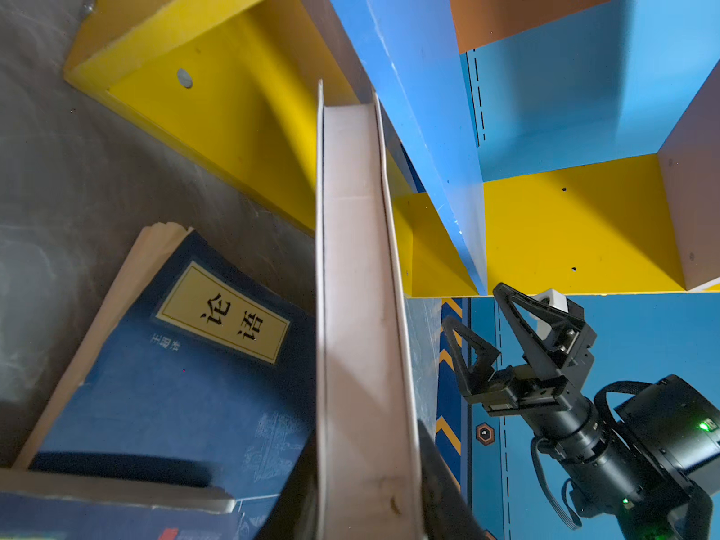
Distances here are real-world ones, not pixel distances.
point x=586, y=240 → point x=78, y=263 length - 578 mm.
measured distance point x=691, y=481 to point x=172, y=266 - 399 mm.
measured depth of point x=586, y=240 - 459 mm.
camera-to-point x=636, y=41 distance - 401 mm.
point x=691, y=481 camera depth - 235 mm.
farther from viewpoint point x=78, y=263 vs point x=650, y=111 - Point x=650, y=111.
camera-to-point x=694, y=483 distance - 234 mm.
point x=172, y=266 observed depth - 152 mm.
